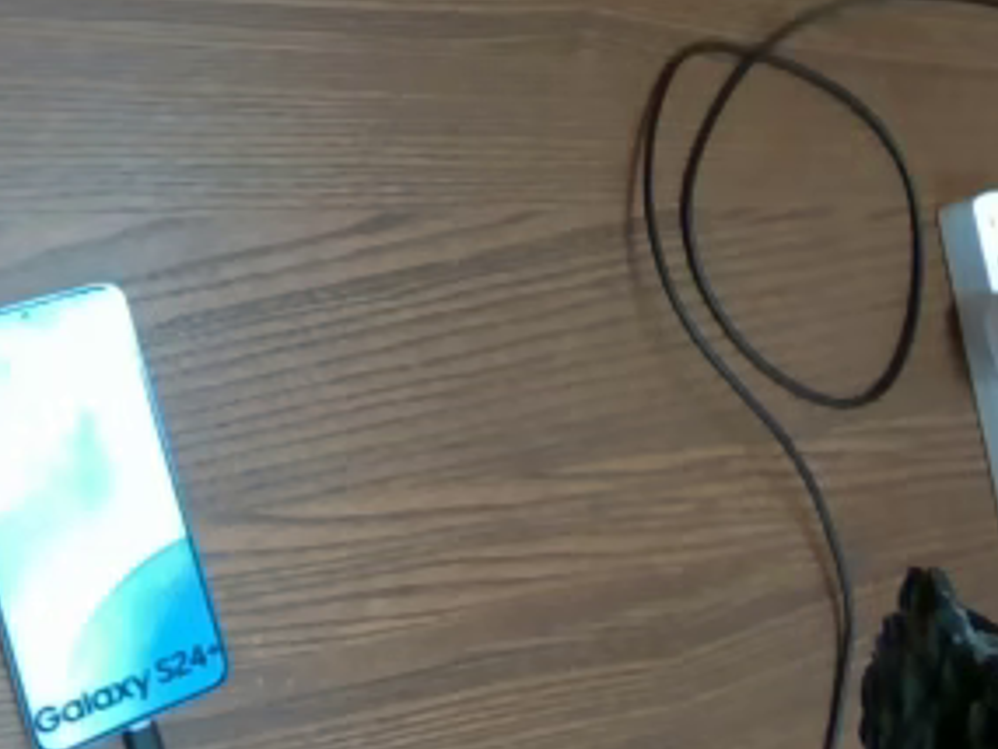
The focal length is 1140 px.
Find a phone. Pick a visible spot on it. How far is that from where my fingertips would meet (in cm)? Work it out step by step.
Where the fingertips would meet: at (339, 650), depth ≈ 9.5 cm
Phone: at (103, 600), depth ≈ 41.3 cm
Forward = object depth - fingertip depth = 41.3 - 9.5 = 31.8 cm
Right of the fingertips ≈ -8.9 cm
Down from the fingertips ≈ 9.5 cm
Straight-line distance = sqrt(forward^2 + right^2 + down^2) = sqrt(31.8^2 + (-8.9)^2 + 9.5^2) = 34.4 cm
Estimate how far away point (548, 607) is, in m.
0.50
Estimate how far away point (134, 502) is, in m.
0.42
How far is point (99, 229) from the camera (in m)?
0.45
